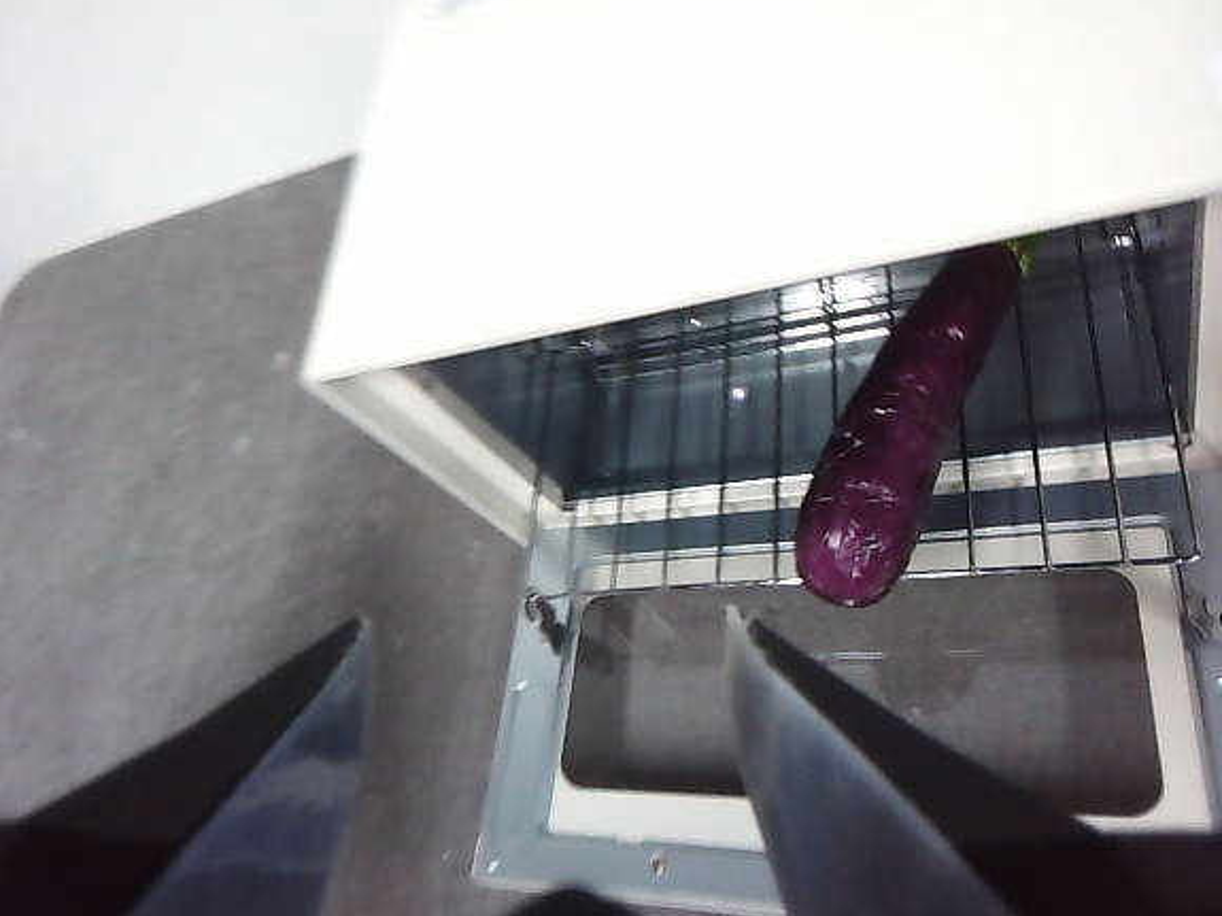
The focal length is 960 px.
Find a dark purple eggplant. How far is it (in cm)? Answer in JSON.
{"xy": [874, 470], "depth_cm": 31.3}
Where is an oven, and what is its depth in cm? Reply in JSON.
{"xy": [623, 385], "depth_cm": 49.9}
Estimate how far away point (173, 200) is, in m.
0.854
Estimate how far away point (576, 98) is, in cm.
34.4
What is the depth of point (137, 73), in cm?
72.5
